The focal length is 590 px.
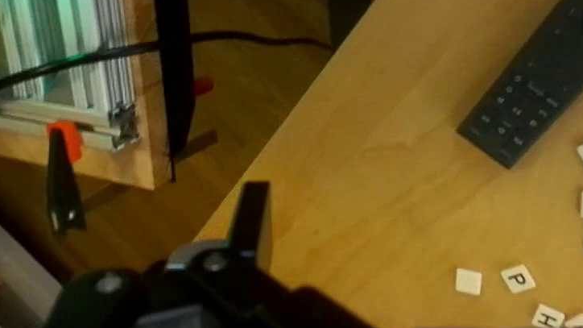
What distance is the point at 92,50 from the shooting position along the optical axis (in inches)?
20.75

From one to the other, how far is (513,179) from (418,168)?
0.227 ft

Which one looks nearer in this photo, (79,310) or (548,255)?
(79,310)

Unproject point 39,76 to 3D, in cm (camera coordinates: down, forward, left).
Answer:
(-8.2, 56.3, 23.5)

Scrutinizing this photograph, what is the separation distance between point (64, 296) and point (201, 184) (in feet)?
5.326

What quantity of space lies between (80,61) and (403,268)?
0.323 metres

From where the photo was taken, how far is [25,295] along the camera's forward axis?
2.151 metres

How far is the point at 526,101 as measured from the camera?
36.9cm

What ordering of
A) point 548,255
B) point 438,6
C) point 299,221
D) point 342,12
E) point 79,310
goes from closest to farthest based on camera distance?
point 79,310 < point 438,6 < point 548,255 < point 299,221 < point 342,12

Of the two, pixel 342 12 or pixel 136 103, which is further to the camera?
pixel 342 12

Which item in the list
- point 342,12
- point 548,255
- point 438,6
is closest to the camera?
point 438,6

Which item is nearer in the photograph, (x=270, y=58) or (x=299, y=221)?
(x=299, y=221)

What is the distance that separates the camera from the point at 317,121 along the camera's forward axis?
469 millimetres

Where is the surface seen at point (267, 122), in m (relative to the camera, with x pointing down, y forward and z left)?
(-0.109, 1.523, 0.060)

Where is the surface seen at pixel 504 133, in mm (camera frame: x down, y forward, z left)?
(-20, 385, -142)

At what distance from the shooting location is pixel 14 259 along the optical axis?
2.138 metres

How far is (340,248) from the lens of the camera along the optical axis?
508 millimetres

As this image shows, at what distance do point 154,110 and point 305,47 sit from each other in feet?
2.838

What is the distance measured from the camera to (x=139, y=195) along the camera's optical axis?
6.079 feet

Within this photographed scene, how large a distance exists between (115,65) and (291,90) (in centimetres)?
94.4

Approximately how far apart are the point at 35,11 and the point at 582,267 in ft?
1.643

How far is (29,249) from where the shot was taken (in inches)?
87.94

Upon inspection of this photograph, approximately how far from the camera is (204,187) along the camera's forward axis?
1712 millimetres
